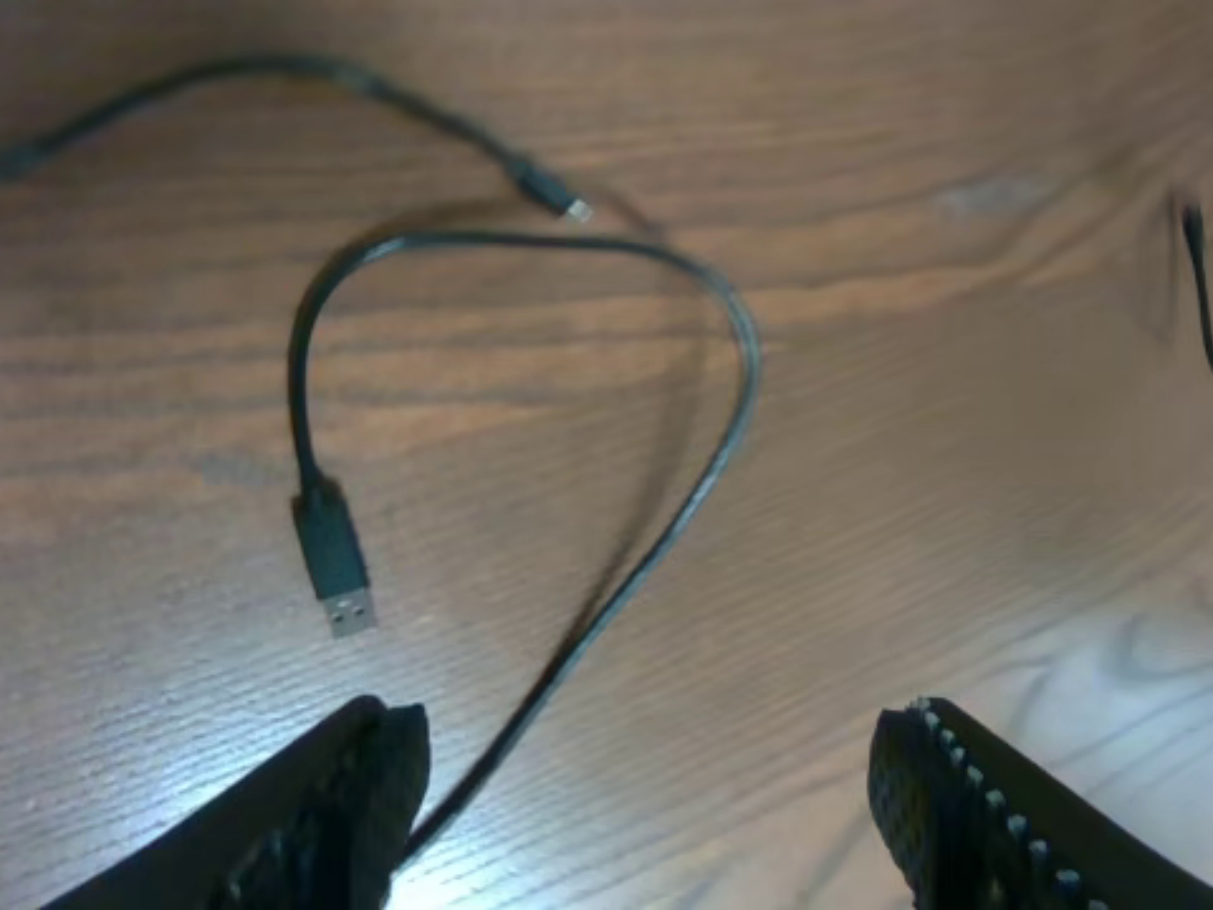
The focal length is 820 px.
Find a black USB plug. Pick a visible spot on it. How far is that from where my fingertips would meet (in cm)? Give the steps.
Where the fingertips would meet: at (644, 746), depth ≈ 9.5 cm
Black USB plug: at (324, 521), depth ≈ 23.9 cm
Forward = object depth - fingertip depth = 23.9 - 9.5 = 14.4 cm
Right of the fingertips ≈ -9.5 cm
Down from the fingertips ≈ -1.4 cm
Total distance = √(forward² + right² + down²) = √(14.4² + (-9.5)² + (-1.4)²) = 17.3 cm
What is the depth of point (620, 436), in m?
0.29
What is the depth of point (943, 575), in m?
0.36
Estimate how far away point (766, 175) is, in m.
0.32
